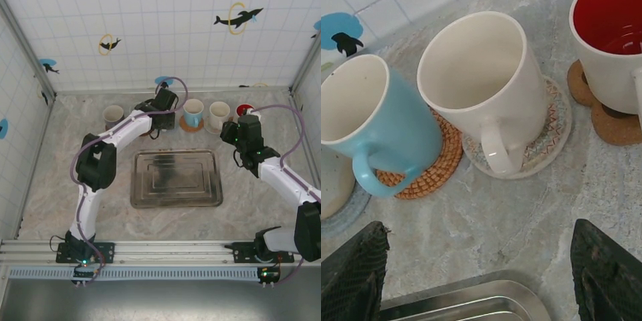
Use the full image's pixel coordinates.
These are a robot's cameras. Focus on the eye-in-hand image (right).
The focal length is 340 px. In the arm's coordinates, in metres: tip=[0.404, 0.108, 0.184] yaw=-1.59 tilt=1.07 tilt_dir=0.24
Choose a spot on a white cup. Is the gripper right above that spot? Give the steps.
White cup: at (481, 82)
Where the gripper would land: (588, 289)
Error right in the picture: about -0.053 m
Error up in the picture: about 0.158 m
Picture right, in the arm's axes = (cos(yaw), sin(yaw)) = (cos(-1.59), sin(-1.59)) = (-0.019, -1.000)
Picture up, in the arm's axes = (-sin(yaw), cos(yaw)) = (1.000, -0.019)
Move = error right * picture right + error up * picture up = -0.053 * (-0.019, -1.000) + 0.158 * (1.000, -0.019) = (0.159, 0.050) m
Target = tip + move = (0.404, 0.108) + (0.159, 0.050) = (0.563, 0.158) m
Distance to move = sqrt(0.159^2 + 0.050^2) = 0.167 m
Lined up (within 0.02 m)? 0.167 >= 0.02, so no
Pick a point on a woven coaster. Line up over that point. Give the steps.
Woven coaster: at (430, 168)
Where the gripper would land: (588, 289)
Error right in the picture: about -0.130 m
Error up in the picture: about 0.111 m
Picture right, in the arm's axes = (cos(yaw), sin(yaw)) = (cos(-1.59), sin(-1.59)) = (-0.019, -1.000)
Picture up, in the arm's axes = (-sin(yaw), cos(yaw)) = (1.000, -0.019)
Move = error right * picture right + error up * picture up = -0.130 * (-0.019, -1.000) + 0.111 * (1.000, -0.019) = (0.113, 0.128) m
Target = tip + move = (0.404, 0.108) + (0.113, 0.128) = (0.517, 0.236) m
Distance to move = sqrt(0.113^2 + 0.128^2) = 0.171 m
Lined up to begin with (within 0.02 m)? 0.171 >= 0.02, so no
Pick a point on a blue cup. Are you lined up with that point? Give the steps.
Blue cup: at (376, 126)
Where the gripper would land: (588, 289)
Error right in the picture: about -0.115 m
Error up in the picture: about 0.103 m
Picture right, in the arm's axes = (cos(yaw), sin(yaw)) = (cos(-1.59), sin(-1.59)) = (-0.019, -1.000)
Picture up, in the arm's axes = (-sin(yaw), cos(yaw)) = (1.000, -0.019)
Move = error right * picture right + error up * picture up = -0.115 * (-0.019, -1.000) + 0.103 * (1.000, -0.019) = (0.105, 0.113) m
Target = tip + move = (0.404, 0.108) + (0.105, 0.113) = (0.509, 0.221) m
Distance to move = sqrt(0.105^2 + 0.113^2) = 0.154 m
Lined up (within 0.02 m)? 0.154 >= 0.02, so no
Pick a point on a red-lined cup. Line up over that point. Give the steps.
Red-lined cup: at (639, 31)
Where the gripper would land: (588, 289)
Error right in the picture: about 0.079 m
Error up in the picture: about 0.186 m
Picture right, in the arm's axes = (cos(yaw), sin(yaw)) = (cos(-1.59), sin(-1.59)) = (-0.019, -1.000)
Picture up, in the arm's axes = (-sin(yaw), cos(yaw)) = (1.000, -0.019)
Move = error right * picture right + error up * picture up = 0.079 * (-0.019, -1.000) + 0.186 * (1.000, -0.019) = (0.184, -0.083) m
Target = tip + move = (0.404, 0.108) + (0.184, -0.083) = (0.588, 0.025) m
Distance to move = sqrt(0.184^2 + (-0.083)^2) = 0.202 m
Lined up to begin with (within 0.02 m)? 0.202 >= 0.02, so no
